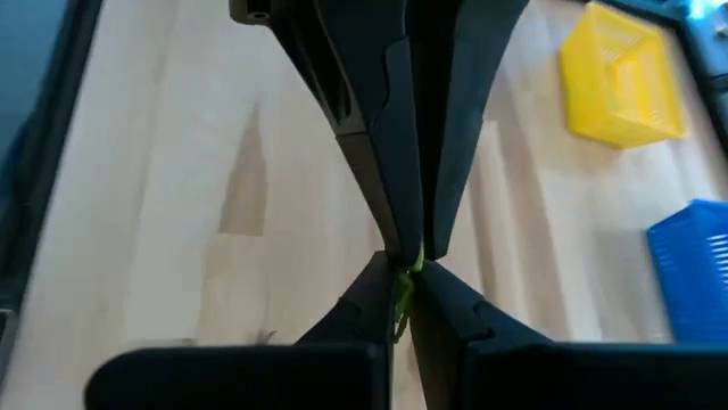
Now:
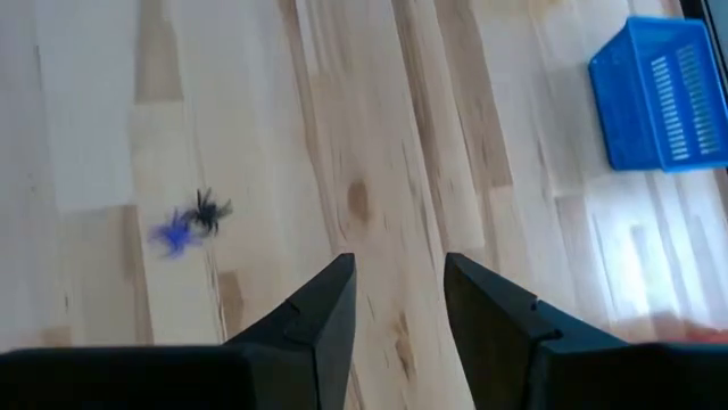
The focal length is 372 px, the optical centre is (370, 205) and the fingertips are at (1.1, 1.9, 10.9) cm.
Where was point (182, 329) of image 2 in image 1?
out of view
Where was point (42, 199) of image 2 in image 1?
[111, 321]
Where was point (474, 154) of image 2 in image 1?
[535, 315]
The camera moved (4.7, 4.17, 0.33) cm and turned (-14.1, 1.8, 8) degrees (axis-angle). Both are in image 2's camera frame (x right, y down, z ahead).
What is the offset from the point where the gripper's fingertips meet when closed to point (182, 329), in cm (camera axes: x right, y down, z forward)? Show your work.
In image 1: out of view, so can't triangulate
Depth ≈ 24.7 cm
Right of the camera = (x − centre x) × depth / focal length = (182 − 370) × 24.7 / 372 = -12.5 cm
Down from the camera = (y − centre y) × depth / focal length = (329 − 205) × 24.7 / 372 = 8.2 cm
From the fingertips = (right, down, depth) − fingertips = (-12.5, 8.2, 24.7) − (1.1, 1.9, 10.9) = (-13.6, 6.3, 13.8) cm
Between the fingers? no
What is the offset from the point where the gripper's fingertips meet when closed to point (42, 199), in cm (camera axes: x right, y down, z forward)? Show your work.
In image 1: (111, 321)
Lens distortion: small
Without the rotation = (111, 321) rotated by (14.1, -1.8, -8) degrees = (120, 262)
Parallax in x = 120 − 42 = 78 px
Pixels from centre = 120 − 370 = -250 px
Depth = (focal length × move right − pixels from centre × move ahead) / parallax = (372 × 4.7 − (-250) × 0.33) / 78 = (1748.4 − (-82.5)) / 78 = 1830.9 / 78 = 23.5 cm
Right of the camera ≈ -21.0 cm
Down from the camera ≈ -0.4 cm
From the fingertips = (right, down, depth) − fingertips = (-21.0, -0.4, 23.5) − (1.1, 1.9, 10.9) = (-22.1, -2.3, 12.6) cm
Between the fingers? no
